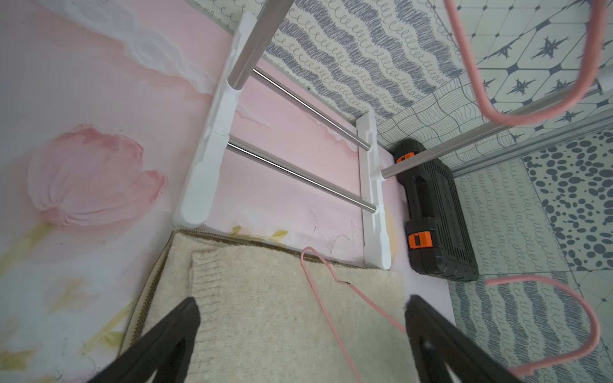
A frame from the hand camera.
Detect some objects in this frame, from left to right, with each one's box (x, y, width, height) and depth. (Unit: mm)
- beige knit cloth: [144, 233, 274, 150], 266 mm
- white metal rack: [173, 0, 397, 269], 251 mm
- black tool case: [394, 139, 84, 142], 546 mm

